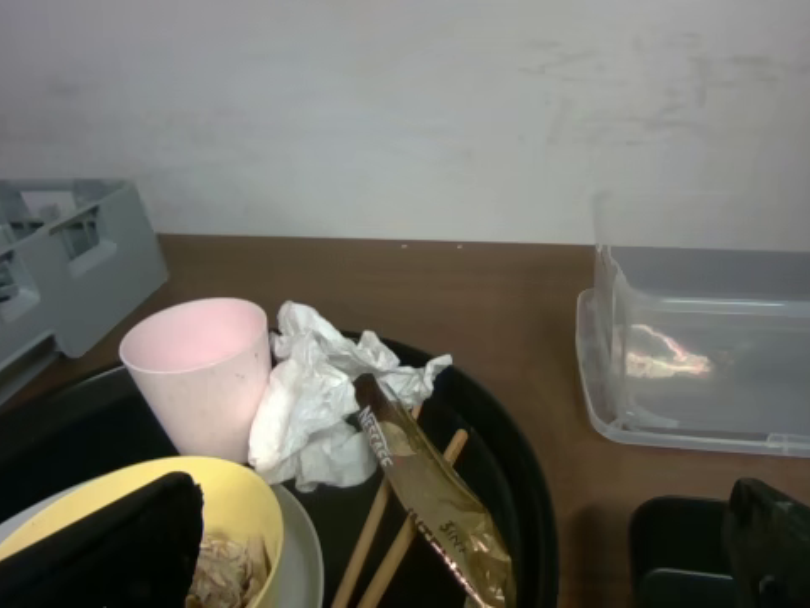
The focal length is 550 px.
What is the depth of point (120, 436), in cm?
35.3
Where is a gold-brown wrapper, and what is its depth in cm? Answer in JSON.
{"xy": [454, 522], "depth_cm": 26.2}
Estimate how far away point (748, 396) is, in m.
0.35
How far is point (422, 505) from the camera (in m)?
0.27
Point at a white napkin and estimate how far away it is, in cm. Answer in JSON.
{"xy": [307, 446], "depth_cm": 31.3}
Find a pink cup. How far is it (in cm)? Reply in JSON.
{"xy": [196, 348], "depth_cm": 33.4}
